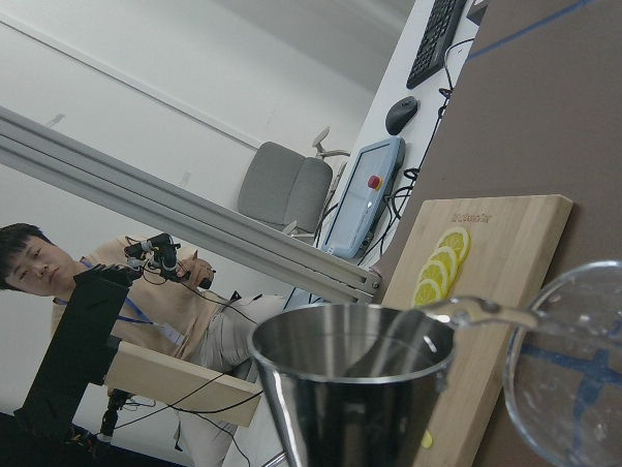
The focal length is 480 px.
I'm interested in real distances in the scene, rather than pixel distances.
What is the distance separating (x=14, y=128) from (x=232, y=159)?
203.9cm

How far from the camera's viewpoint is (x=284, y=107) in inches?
105.33

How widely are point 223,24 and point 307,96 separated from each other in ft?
1.90

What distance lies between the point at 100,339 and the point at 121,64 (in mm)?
1701

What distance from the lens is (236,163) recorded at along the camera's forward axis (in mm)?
2585

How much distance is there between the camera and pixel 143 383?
121.0 centimetres

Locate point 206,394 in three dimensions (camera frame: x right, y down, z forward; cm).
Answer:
(-27.4, 42.0, 124.7)

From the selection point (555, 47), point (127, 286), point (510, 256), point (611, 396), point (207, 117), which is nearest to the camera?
point (611, 396)

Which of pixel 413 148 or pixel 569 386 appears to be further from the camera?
pixel 413 148

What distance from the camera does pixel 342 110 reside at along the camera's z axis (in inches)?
109.88

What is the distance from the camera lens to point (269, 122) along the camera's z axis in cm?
264.6

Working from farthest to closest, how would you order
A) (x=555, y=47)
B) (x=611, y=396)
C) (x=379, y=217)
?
1. (x=379, y=217)
2. (x=555, y=47)
3. (x=611, y=396)

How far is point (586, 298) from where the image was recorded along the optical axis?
158 millimetres

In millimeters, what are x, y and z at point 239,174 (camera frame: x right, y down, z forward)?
(-387, -320, 2591)

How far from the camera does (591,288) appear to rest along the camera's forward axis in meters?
0.15

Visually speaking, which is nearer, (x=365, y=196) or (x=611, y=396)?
(x=611, y=396)

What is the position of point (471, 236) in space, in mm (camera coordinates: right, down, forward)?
(175, 3, 526)

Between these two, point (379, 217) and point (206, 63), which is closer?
point (379, 217)

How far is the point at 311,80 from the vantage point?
2728mm

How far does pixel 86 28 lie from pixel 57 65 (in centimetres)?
23.3

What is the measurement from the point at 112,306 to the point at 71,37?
1.74m

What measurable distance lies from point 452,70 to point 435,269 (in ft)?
2.15

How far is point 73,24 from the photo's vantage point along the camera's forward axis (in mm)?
2330
